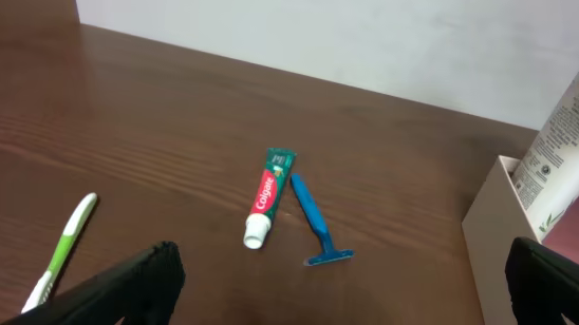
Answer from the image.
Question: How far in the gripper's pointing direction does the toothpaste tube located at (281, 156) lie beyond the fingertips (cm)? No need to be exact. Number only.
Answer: 27

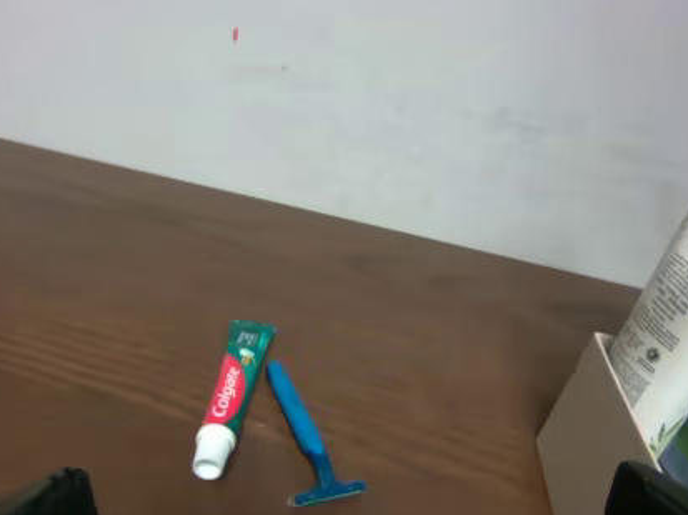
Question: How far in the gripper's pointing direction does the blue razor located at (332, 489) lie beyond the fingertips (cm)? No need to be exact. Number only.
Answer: 15

